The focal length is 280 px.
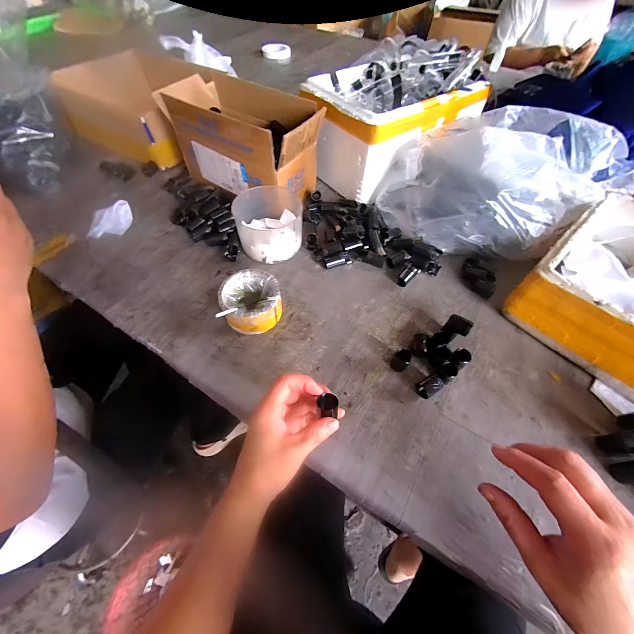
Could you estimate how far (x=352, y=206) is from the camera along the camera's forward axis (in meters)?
0.559

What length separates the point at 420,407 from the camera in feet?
1.209

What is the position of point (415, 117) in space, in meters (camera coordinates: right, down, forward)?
(0.174, -0.352, 0.497)

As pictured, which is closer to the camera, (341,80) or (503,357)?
(503,357)

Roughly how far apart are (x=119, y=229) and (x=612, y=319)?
30.26 inches

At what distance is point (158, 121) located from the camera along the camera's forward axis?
1.855 feet

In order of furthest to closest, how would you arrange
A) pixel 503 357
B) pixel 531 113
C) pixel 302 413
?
pixel 531 113
pixel 503 357
pixel 302 413

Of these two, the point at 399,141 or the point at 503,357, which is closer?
the point at 503,357

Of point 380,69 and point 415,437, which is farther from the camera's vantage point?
point 380,69

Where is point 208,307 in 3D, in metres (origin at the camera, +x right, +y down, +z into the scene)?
(-0.172, -0.014, 0.448)

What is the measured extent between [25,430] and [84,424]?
0.755 feet

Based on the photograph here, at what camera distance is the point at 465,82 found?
1.804 feet

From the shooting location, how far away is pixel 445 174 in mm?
466

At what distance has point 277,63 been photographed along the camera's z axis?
41.63 inches

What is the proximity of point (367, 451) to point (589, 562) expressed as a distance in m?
0.196

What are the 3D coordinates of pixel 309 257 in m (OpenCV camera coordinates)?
(-0.013, -0.106, 0.505)

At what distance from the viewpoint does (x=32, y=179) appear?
0.556 meters

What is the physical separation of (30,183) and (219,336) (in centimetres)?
53.0

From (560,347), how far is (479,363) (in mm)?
116

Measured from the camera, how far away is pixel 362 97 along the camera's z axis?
589 millimetres

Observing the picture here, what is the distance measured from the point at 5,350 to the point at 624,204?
867 mm

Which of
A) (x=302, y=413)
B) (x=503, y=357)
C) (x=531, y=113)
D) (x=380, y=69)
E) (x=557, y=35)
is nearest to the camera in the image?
(x=302, y=413)

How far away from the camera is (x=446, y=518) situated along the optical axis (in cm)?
30.3
